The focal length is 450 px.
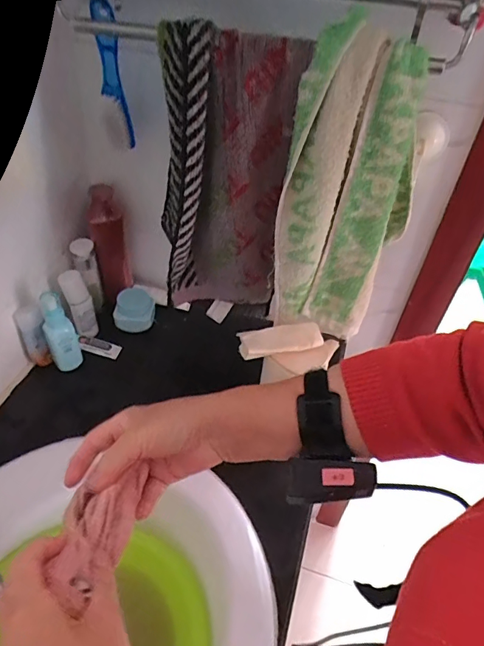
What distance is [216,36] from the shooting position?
1.515ft

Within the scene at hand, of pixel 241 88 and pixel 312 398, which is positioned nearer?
pixel 312 398

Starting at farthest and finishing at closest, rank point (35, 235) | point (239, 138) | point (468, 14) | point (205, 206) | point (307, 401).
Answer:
point (35, 235) → point (205, 206) → point (239, 138) → point (468, 14) → point (307, 401)

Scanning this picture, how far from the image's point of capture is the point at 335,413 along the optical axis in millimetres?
362

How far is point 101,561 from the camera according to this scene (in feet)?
1.069

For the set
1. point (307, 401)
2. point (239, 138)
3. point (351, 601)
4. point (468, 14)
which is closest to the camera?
point (307, 401)

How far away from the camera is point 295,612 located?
1.259 metres

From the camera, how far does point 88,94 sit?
0.694 m

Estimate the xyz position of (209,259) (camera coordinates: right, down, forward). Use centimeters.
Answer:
(-4.8, -9.3, 66.4)

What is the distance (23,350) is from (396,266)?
622 millimetres

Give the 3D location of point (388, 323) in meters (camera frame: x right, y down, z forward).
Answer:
(0.264, 0.002, 0.814)

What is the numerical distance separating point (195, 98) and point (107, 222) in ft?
1.037

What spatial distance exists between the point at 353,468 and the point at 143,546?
369mm

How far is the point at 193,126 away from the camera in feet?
1.697

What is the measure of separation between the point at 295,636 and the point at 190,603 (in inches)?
33.69

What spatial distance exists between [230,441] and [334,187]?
319 millimetres

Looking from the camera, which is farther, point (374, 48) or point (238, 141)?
point (238, 141)

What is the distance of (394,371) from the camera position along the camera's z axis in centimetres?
35.6

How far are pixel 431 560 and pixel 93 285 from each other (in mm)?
659

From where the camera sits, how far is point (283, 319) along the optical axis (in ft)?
2.143

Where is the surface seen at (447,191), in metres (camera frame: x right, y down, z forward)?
(0.297, -0.190, 0.654)

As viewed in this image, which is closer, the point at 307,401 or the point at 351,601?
the point at 307,401

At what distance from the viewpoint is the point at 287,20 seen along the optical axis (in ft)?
1.544
